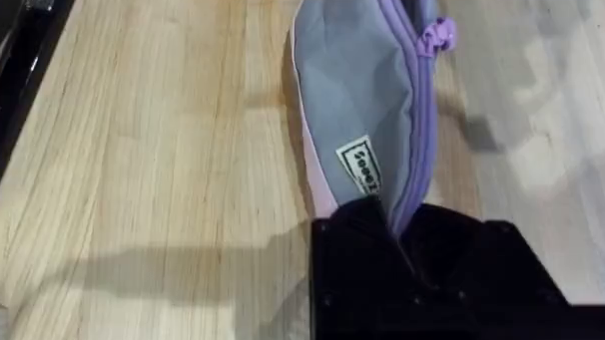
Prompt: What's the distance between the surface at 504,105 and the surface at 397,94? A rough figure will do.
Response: Estimated: 17 cm.

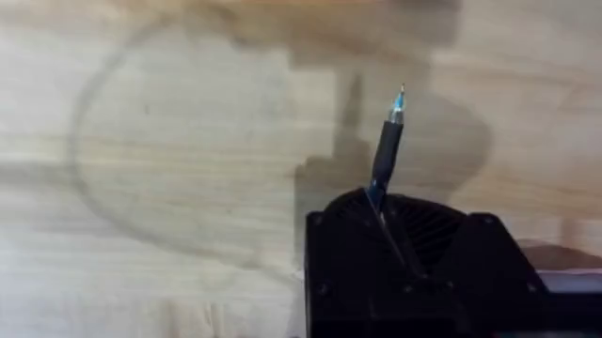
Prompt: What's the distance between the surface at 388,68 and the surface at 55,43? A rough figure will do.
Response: Estimated: 20 cm.

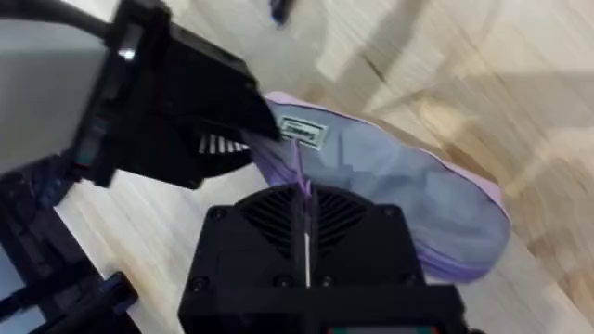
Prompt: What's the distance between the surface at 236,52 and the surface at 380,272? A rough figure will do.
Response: Estimated: 27 cm.

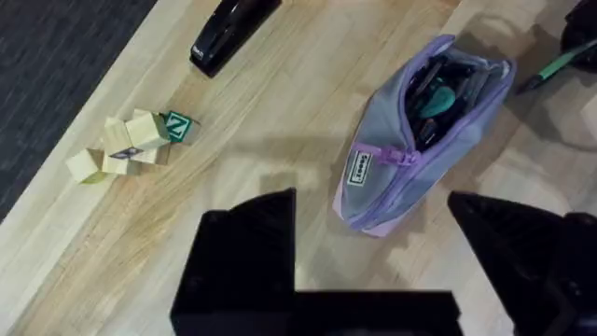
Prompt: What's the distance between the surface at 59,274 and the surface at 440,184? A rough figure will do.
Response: Estimated: 47 cm.

